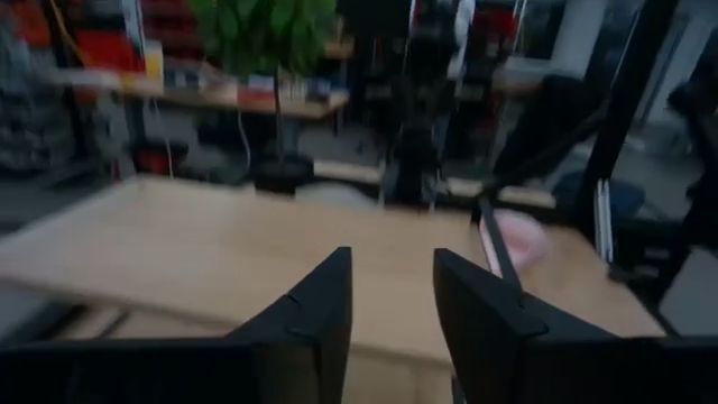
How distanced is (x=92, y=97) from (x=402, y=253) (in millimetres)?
3417

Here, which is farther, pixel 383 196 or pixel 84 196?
pixel 84 196

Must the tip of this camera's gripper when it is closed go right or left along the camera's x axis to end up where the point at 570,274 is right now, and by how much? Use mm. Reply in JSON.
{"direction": "right", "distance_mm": 347}

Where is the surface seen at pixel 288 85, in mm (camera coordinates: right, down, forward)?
(-482, -792, 2406)

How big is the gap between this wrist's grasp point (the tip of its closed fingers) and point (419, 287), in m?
0.190

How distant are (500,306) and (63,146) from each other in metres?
3.404

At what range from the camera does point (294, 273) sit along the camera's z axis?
0.293m

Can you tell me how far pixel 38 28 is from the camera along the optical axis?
7.414 feet

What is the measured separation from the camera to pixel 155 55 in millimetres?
2486

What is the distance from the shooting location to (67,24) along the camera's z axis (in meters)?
2.319

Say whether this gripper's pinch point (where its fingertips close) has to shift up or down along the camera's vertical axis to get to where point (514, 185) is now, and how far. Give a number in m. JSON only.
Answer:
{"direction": "up", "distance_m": 0.061}

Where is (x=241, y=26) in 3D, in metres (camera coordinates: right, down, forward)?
(-0.164, -0.244, 0.493)

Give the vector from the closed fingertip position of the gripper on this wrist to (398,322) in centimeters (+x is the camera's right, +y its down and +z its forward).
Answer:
(1.6, 6.2, 14.3)

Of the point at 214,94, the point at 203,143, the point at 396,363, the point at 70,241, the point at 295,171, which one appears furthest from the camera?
the point at 203,143

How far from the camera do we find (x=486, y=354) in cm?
7.1

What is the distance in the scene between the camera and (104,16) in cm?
254.1

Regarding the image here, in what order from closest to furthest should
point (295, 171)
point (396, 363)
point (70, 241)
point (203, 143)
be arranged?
1. point (396, 363)
2. point (70, 241)
3. point (295, 171)
4. point (203, 143)

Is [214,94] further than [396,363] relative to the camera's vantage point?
Yes

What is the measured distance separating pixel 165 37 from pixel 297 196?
4993 mm

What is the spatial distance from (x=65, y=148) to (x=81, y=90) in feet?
1.525

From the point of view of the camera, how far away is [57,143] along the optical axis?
2.588m

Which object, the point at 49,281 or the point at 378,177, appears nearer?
the point at 49,281

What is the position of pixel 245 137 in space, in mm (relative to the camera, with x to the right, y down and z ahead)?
(-835, -487, 2603)

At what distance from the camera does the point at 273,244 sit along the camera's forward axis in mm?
329

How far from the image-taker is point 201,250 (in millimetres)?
309

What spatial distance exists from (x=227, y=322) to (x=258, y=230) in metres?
0.120

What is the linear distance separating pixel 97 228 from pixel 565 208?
85.9 centimetres
